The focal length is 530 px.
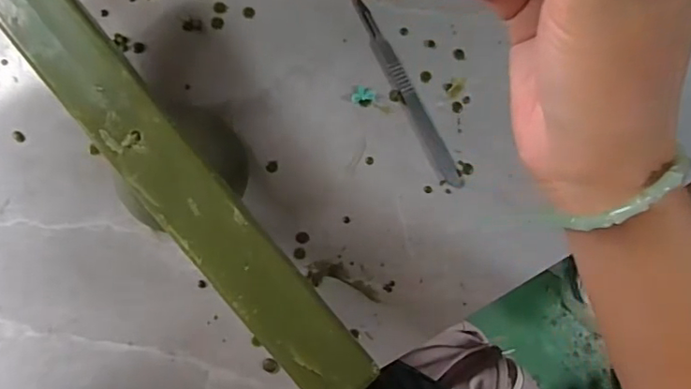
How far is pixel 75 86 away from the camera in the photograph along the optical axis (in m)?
0.247

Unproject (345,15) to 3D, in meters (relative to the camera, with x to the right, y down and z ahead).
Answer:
(0.001, -0.115, 0.361)

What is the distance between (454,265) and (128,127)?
0.211m

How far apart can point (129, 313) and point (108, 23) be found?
180 mm

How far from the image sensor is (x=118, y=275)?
0.326 metres

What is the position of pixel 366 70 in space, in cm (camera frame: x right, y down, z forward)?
(1.4, -7.9, 35.7)

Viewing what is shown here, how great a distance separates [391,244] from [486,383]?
7.54 inches

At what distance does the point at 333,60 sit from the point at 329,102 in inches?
1.11

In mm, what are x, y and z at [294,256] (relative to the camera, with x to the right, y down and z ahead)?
(-32, 40, 336)

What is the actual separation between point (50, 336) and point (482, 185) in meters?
0.285

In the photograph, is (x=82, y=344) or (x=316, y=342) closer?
(x=316, y=342)

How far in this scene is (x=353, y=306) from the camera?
1.100ft

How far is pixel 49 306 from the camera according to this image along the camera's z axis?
0.320 meters

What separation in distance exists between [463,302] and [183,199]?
0.192m

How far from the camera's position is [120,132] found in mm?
245

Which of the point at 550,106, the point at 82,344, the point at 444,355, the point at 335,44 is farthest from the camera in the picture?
the point at 444,355

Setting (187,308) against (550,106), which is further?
(187,308)

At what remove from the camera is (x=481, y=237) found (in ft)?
1.143

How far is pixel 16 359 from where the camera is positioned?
0.314m

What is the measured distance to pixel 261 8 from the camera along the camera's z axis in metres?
0.358

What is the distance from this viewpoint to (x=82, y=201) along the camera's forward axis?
0.328 metres

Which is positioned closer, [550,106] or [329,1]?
[550,106]

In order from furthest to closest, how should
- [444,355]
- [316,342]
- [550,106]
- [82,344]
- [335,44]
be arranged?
1. [444,355]
2. [335,44]
3. [82,344]
4. [316,342]
5. [550,106]
